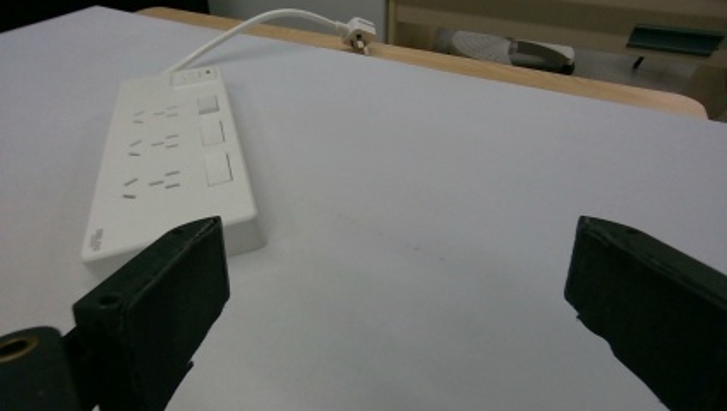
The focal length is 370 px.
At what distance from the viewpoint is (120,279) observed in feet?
0.210

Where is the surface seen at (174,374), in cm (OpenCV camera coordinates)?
(-3.5, 3.1, 6.9)

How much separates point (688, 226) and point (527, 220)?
0.302 feet

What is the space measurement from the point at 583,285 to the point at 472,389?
87mm

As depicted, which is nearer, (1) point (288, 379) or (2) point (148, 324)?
(2) point (148, 324)

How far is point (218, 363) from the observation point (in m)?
0.160

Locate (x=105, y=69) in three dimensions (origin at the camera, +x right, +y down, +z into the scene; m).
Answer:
(-0.279, -0.147, 0.401)

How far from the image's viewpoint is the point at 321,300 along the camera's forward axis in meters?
0.183

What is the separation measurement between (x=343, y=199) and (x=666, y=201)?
0.666 ft

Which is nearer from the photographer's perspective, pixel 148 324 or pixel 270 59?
pixel 148 324

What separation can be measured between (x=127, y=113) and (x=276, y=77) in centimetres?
14.5

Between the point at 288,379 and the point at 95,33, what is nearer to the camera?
the point at 288,379

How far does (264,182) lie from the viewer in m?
0.253

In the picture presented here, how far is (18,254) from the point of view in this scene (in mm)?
208

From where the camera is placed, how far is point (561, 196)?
237 millimetres

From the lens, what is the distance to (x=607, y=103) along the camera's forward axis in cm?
32.5

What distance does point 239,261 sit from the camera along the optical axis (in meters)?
0.203

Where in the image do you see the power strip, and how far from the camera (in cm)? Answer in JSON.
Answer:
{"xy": [167, 161], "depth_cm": 23.2}
